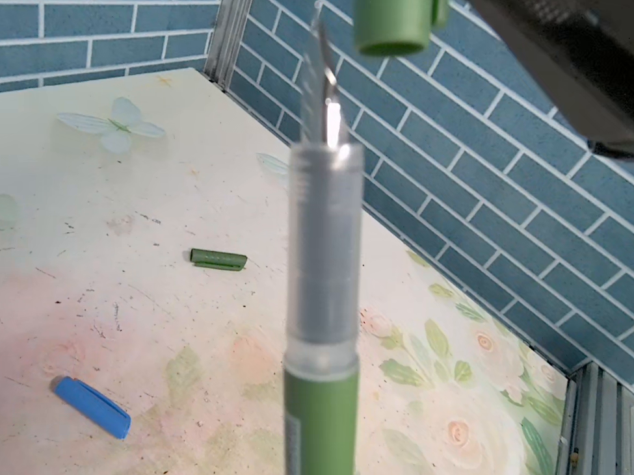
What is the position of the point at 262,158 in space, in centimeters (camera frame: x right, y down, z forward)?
(-7.8, -10.1, 62.3)

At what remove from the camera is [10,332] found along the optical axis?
321 millimetres

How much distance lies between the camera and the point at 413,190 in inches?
26.50

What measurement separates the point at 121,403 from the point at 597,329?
60.6cm

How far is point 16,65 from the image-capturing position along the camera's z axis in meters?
0.500

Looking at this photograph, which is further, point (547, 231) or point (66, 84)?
point (547, 231)

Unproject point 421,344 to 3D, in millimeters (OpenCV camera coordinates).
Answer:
(120, 118, 499)

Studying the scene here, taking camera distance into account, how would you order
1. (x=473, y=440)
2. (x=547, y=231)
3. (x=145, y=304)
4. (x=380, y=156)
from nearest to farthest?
(x=145, y=304)
(x=473, y=440)
(x=547, y=231)
(x=380, y=156)

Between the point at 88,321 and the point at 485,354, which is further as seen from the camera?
the point at 485,354

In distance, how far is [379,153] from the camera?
2.237ft

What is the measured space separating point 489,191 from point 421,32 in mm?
592

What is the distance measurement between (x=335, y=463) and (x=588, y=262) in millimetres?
625

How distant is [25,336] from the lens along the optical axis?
324 millimetres

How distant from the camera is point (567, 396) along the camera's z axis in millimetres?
553

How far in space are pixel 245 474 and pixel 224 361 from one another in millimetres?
92

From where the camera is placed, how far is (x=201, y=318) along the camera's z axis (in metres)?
0.399

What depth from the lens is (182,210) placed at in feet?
1.588
